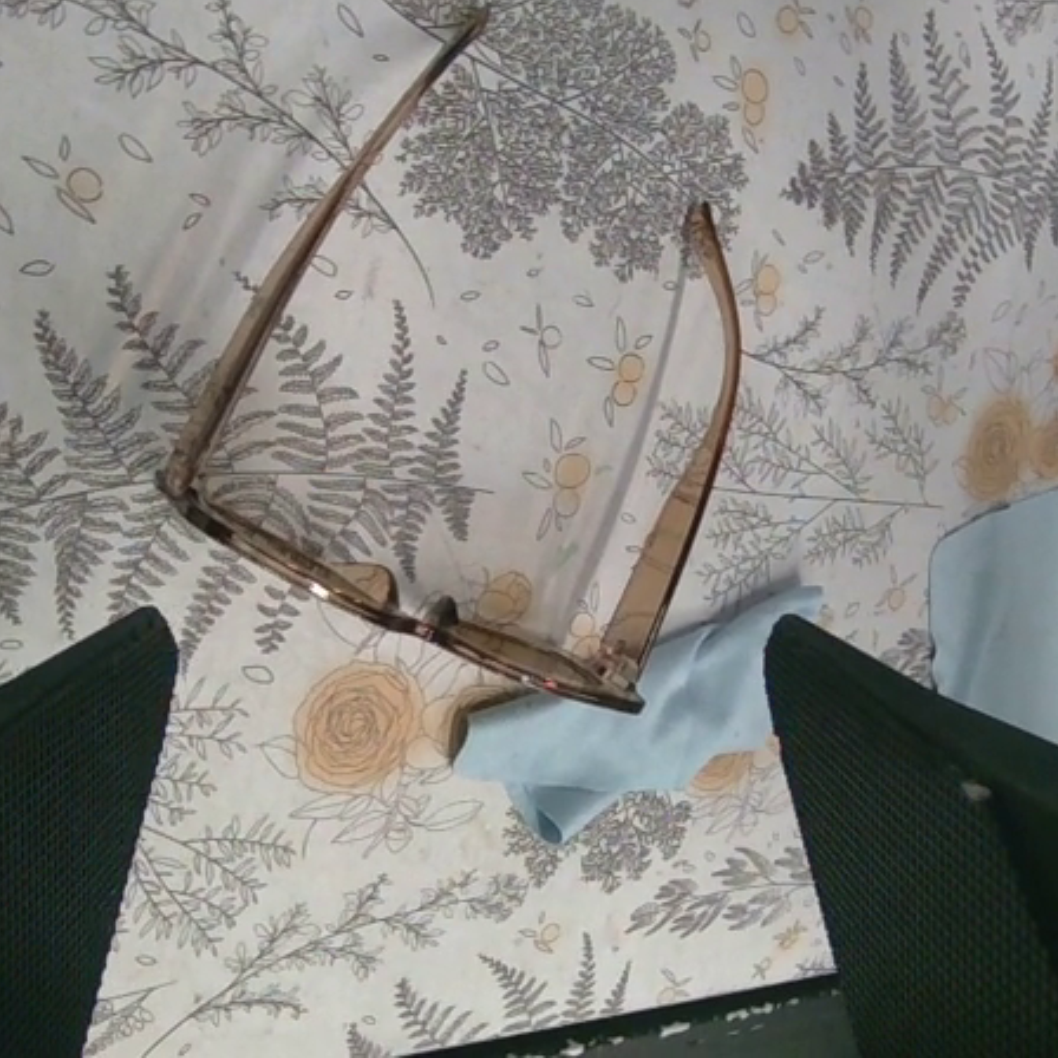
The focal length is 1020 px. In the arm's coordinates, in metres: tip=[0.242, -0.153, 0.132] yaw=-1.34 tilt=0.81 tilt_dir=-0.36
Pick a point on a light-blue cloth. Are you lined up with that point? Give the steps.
Light-blue cloth: pixel (567, 752)
Going straight down, the gripper lands at: (222, 477)
Gap right in the picture ≈ 0.104 m
Gap up in the picture ≈ -0.099 m
Picture right, in the arm's axes = (cos(yaw), sin(yaw)) = (cos(-1.34), sin(-1.34)) = (0.229, -0.973)
Picture up, in the arm's axes = (-sin(yaw), cos(yaw)) = (0.973, 0.229)
Move = gap right × picture right + gap up × picture up = 0.104 × (0.229, -0.973) + (-0.099) × (0.973, 0.229) = (-0.073, -0.124) m
Target = tip + move = (0.242, -0.153) + (-0.073, -0.124) = (0.169, -0.277) m
Length of the move = √((-0.073)² + (-0.124)²) = 0.144 m
Lined up (within 0.02 m)? 0.144 ≥ 0.02, so no
